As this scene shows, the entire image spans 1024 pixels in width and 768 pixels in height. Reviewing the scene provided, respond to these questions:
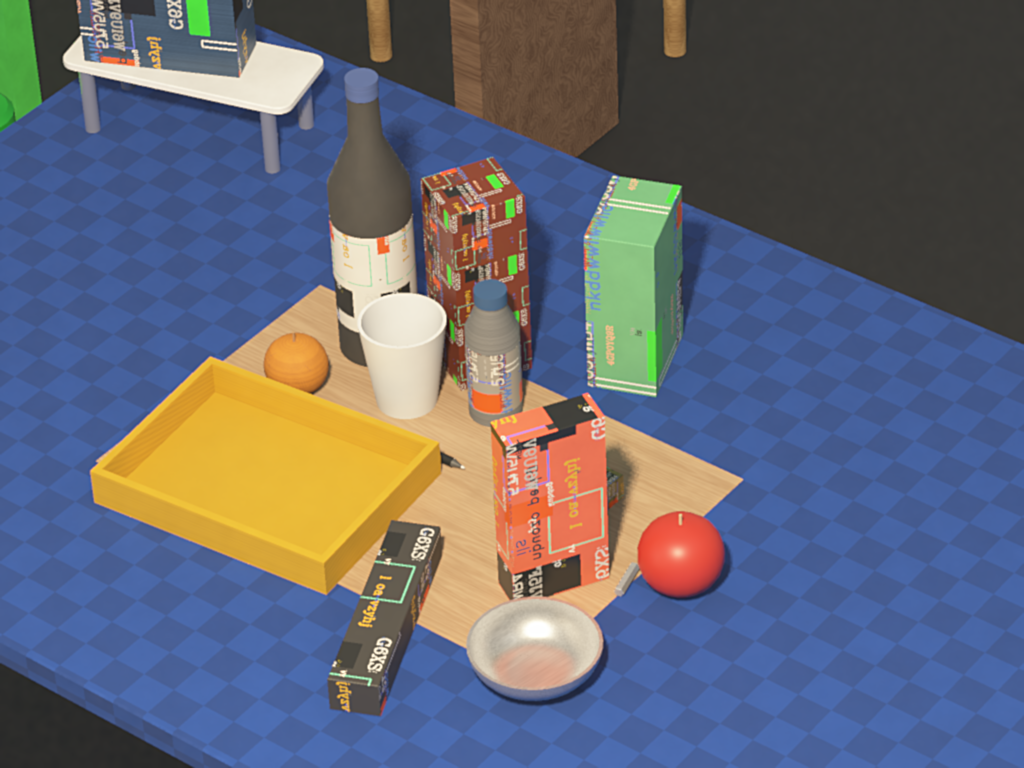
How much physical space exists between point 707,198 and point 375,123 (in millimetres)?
1395

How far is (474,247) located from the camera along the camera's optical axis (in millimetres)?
3605

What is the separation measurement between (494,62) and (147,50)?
0.875 metres

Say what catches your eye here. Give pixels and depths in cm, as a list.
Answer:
- cup [403,352]: 360.8 cm
- box [474,251]: 360.8 cm

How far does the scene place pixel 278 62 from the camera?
3.978 meters

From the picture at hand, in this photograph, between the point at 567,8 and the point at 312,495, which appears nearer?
the point at 312,495

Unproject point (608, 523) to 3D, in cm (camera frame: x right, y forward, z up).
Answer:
(8.5, 354.9, -12.3)

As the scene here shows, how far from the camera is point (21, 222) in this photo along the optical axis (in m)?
3.926

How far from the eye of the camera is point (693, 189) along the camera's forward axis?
4951mm

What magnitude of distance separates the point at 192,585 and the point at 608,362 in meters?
0.448

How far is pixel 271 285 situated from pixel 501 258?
0.303 metres

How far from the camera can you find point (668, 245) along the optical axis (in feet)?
11.912

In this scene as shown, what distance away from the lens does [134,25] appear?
394.8cm

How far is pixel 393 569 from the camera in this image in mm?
3458

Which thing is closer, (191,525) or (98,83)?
(191,525)

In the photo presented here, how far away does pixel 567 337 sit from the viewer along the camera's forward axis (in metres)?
3.756

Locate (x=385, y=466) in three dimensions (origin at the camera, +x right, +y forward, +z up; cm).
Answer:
(-11.4, 361.6, -7.4)

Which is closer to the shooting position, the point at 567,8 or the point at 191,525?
the point at 191,525
